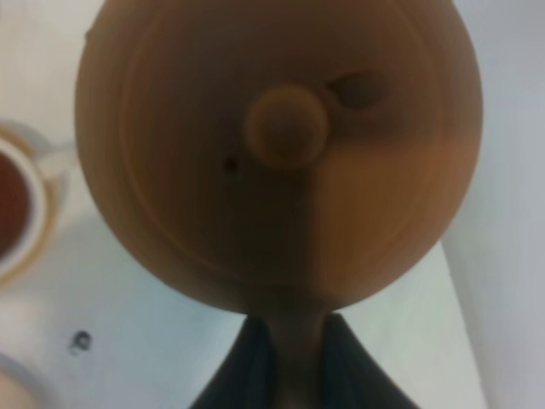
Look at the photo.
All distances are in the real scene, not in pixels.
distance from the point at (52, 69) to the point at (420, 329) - 0.313 metres
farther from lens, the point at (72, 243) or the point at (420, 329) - the point at (420, 329)
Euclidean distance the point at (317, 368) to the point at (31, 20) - 0.205 metres
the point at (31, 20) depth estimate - 0.230 metres
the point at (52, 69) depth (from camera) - 0.235 metres
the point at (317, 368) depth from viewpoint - 0.104 metres
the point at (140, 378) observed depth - 0.264 metres
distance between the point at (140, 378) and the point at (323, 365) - 0.191 metres
